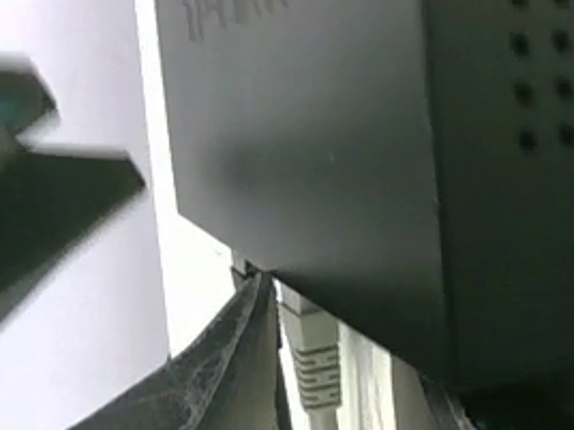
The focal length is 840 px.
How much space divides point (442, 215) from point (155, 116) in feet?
1.14

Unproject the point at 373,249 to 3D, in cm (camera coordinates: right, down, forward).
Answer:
(1.1, 0.4, 10.2)

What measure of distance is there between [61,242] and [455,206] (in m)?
0.14

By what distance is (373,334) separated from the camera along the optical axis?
0.350ft

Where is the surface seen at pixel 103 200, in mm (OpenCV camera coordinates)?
(-45, -4, 210)

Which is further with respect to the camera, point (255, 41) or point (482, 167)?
point (255, 41)

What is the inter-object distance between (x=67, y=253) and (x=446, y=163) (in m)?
0.15

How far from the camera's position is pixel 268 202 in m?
0.14

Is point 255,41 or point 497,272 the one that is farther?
point 255,41

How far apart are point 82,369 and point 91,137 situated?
14.3 cm

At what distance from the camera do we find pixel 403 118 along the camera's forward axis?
8.8cm

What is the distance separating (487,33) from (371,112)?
0.02 meters

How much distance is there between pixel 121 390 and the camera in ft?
1.76

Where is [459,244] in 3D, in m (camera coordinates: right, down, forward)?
(0.018, 0.003, 0.085)

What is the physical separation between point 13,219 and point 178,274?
0.20 meters

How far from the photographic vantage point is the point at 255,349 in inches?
4.51

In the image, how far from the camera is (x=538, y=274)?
8.8 centimetres

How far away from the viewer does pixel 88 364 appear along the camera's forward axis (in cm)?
52.7

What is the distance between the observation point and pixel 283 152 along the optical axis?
13.0 centimetres

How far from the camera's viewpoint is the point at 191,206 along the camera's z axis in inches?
8.19
